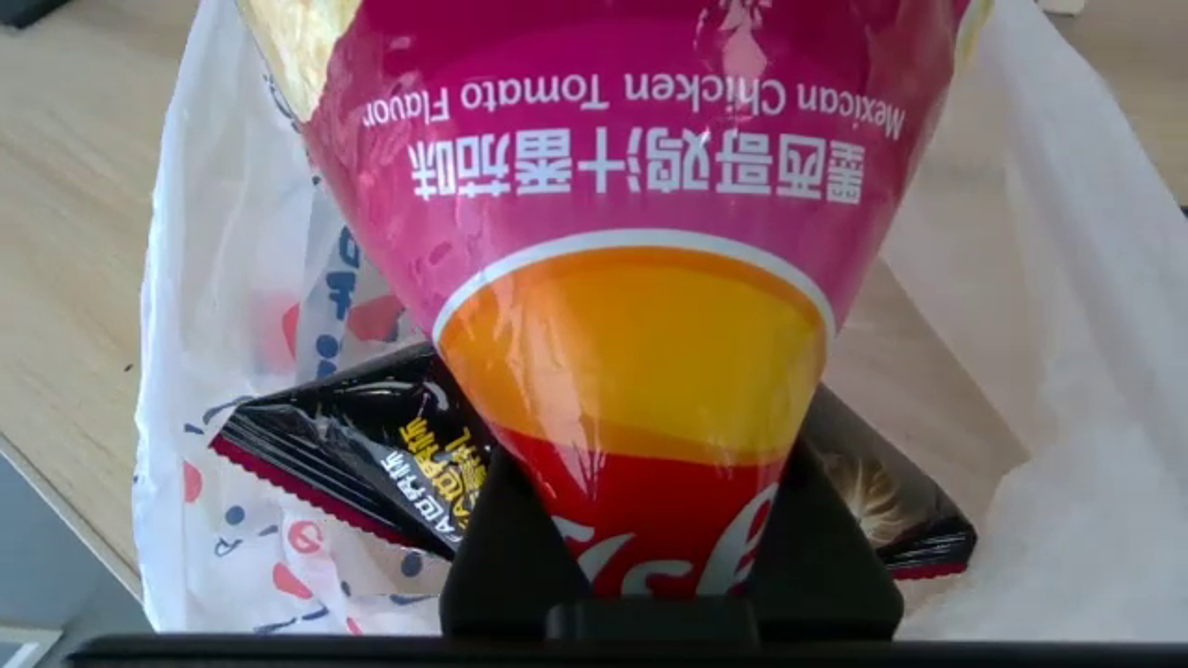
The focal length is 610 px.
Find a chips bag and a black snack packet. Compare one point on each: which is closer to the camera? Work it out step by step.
Chips bag: pixel (617, 166), depth ~ 5.8 cm
Black snack packet: pixel (368, 442), depth ~ 11.3 cm
Compare the depths: 5.8 < 11.3
Closer: chips bag
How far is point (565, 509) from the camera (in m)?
0.068
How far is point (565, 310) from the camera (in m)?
0.061
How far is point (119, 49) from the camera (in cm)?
46.8
